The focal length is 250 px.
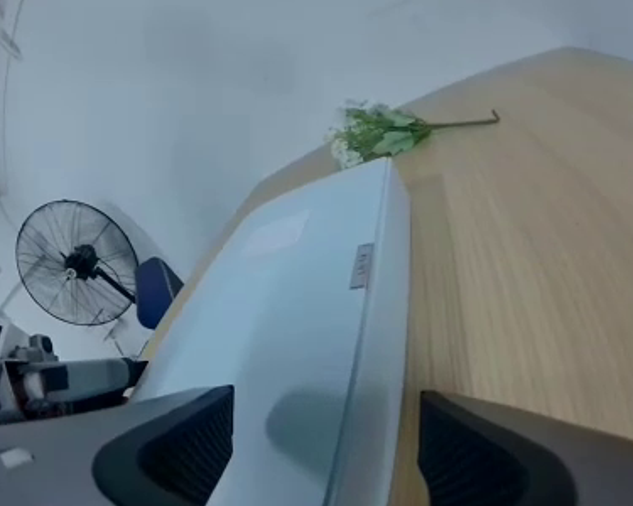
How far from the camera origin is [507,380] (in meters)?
0.119

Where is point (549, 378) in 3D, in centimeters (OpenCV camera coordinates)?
(13.3, 7.0, 10.5)

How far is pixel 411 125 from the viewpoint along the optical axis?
416 mm

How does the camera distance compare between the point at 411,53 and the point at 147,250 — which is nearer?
the point at 411,53

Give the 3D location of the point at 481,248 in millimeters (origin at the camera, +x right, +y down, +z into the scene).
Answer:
(143, -5, 198)

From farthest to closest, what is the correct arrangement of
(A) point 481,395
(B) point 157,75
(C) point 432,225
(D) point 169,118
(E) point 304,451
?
(D) point 169,118 > (B) point 157,75 > (C) point 432,225 > (A) point 481,395 > (E) point 304,451

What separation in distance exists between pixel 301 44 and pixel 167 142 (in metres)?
0.620

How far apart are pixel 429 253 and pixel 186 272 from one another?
5.095 feet

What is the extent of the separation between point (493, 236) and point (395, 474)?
0.200 m

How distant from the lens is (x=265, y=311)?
0.143 m

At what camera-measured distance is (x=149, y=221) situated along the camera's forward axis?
4.063 feet

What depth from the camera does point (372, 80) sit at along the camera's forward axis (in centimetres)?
62.2

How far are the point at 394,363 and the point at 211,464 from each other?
0.119 m

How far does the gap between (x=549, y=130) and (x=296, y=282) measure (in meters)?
0.375

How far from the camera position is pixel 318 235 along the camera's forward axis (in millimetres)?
167

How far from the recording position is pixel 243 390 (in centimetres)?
11.6

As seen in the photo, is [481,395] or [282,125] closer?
[481,395]

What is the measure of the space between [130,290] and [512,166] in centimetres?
200.7

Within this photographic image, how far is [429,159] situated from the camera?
359 millimetres

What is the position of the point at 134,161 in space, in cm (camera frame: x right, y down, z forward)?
(-80.2, -41.4, 98.0)

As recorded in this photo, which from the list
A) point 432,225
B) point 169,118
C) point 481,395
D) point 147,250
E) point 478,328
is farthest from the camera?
point 147,250

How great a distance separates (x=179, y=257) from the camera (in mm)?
1394
